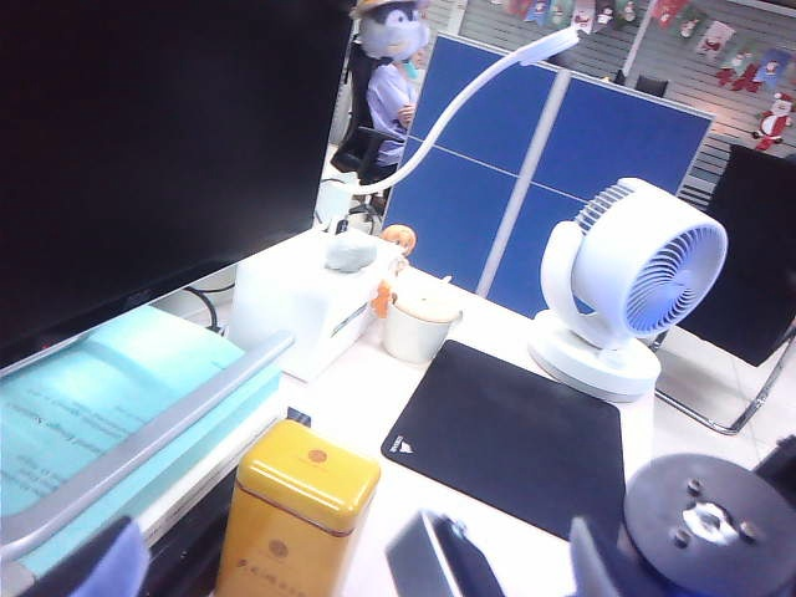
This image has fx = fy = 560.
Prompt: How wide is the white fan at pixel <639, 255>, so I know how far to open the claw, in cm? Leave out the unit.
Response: 22.2

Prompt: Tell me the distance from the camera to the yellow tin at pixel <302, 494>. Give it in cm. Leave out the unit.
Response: 35.0

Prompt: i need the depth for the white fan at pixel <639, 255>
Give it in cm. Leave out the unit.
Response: 74.3

